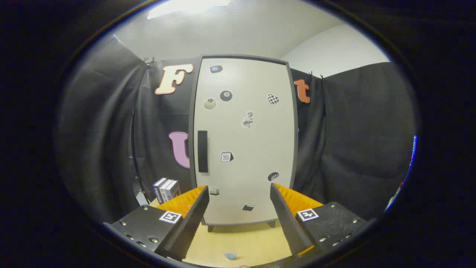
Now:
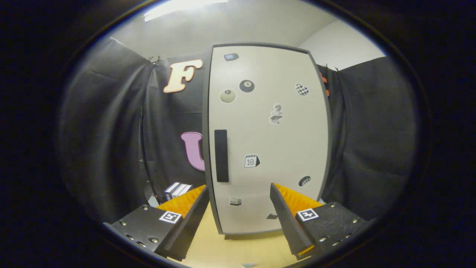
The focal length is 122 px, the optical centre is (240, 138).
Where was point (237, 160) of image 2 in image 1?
[215, 155]
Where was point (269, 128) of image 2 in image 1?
[242, 131]
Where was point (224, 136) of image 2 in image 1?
[205, 136]
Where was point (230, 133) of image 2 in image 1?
[210, 133]
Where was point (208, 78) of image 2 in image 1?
[196, 87]
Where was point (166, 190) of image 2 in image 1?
[154, 185]
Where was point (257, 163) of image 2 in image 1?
[231, 159]
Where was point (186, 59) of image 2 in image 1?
[178, 63]
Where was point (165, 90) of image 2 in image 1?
[156, 91]
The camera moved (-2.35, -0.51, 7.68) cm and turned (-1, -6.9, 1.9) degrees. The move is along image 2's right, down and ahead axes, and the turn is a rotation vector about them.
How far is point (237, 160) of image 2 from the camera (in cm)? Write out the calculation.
Match in image 1: (215, 155)
Lens distortion: small
Corrected for the turn = (215, 155) rotated by (1, 6.9, -1.9) degrees = (231, 153)
Shift in y = 153 − 160 = -7 px, too small to triangulate
Estimated depth ≈ 30.3 cm
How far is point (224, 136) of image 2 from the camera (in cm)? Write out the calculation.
Match in image 1: (205, 136)
Lens distortion: small
Corrected for the turn = (205, 136) rotated by (1, 6.9, -1.9) degrees = (220, 135)
Shift in x = 220 − 224 = -4 px, too small to triangulate
Estimated depth ≈ 28.2 cm
